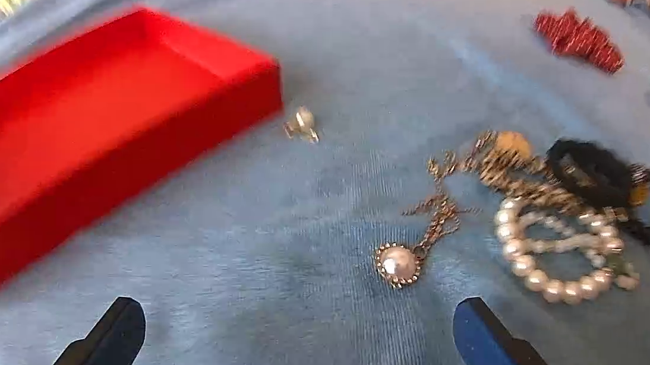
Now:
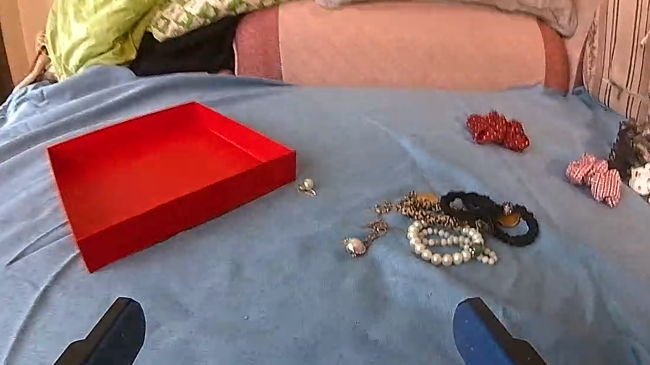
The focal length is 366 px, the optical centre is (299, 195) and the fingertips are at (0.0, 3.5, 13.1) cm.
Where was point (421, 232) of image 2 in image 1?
[519, 224]
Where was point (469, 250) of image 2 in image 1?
[605, 266]
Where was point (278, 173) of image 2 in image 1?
[251, 100]
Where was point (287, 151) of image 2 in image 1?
[265, 59]
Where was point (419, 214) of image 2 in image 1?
[509, 183]
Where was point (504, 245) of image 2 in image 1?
[639, 245]
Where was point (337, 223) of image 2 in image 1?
[359, 204]
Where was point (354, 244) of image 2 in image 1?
[396, 261]
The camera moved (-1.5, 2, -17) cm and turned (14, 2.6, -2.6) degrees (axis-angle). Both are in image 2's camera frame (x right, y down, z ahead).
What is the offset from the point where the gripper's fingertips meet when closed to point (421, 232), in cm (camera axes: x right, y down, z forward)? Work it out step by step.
Match in image 1: (519, 224)
Lens distortion: large, but it has little effect on this depth
With the camera's turn undone = (519, 224) rotated by (-14, -2.6, 2.6) degrees = (504, 326)
Shift in y = 326 - 232 = 94 px
Pixels from centre = 326 - 195 = 131 px
Depth = (focal length * move down - pixels from centre * move ahead) / shift = (366 * 2 - 131 * (-17)) / 94 = (732 - (-2227)) / 94 = 2959 / 94 = 31.5 cm
Right of the camera: about 11.0 cm
Down from the camera: about 3.4 cm
Offset = (right, down, depth) - fingertips = (11.0, 3.4, 31.5) - (0.0, 3.5, 13.1) = (11.0, -0.1, 18.4) cm
Between the fingers? no
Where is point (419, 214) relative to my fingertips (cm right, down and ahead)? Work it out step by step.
Match in image 1: (509, 183)
Lens distortion: too large to triangulate
Estimated depth: about 31.9 cm
Right of the camera: about 10.8 cm
Down from the camera: about 1.8 cm
Offset = (right, down, depth) - fingertips = (10.8, 1.8, 31.9) - (0.0, 3.5, 13.1) = (10.8, -1.7, 18.8) cm
Between the fingers? no
